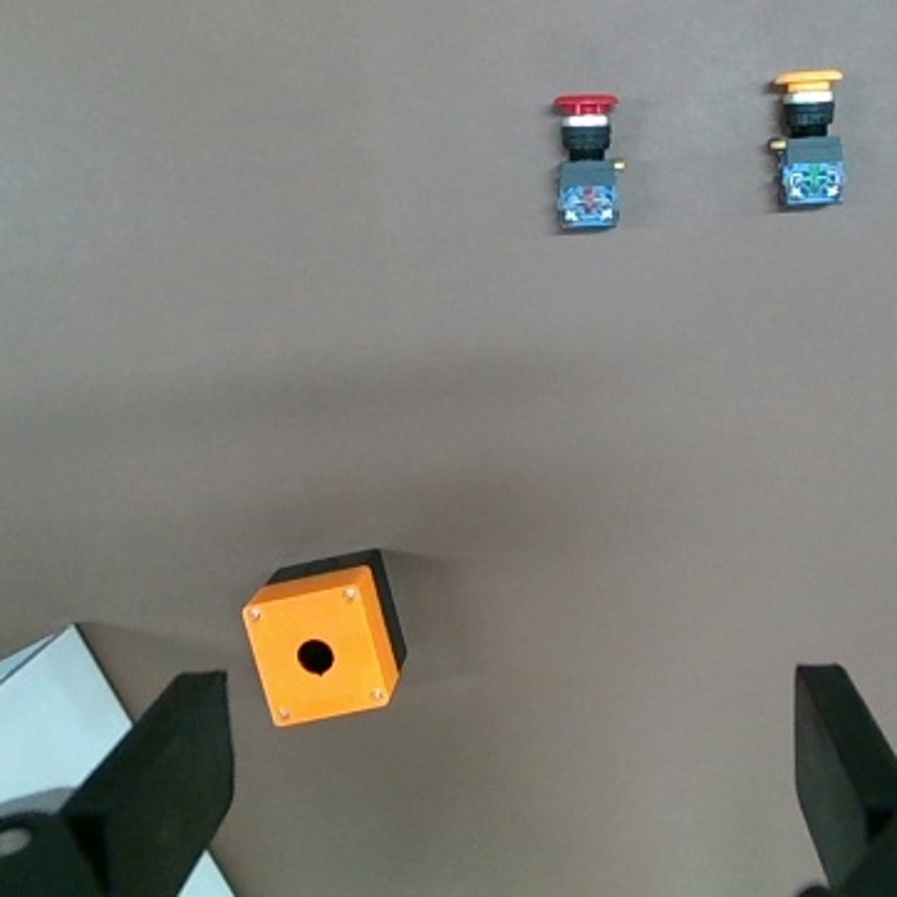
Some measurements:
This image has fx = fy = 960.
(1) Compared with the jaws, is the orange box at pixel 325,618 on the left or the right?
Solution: left
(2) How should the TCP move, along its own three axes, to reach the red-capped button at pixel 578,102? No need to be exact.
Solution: 2 cm right, 15 cm up and 41 cm forward
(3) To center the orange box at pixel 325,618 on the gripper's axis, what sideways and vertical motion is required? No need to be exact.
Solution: 13 cm left and 15 cm down
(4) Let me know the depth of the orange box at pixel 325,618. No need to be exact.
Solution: 56 cm
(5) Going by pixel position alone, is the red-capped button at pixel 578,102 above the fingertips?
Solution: yes
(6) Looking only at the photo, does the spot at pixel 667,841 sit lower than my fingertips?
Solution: yes
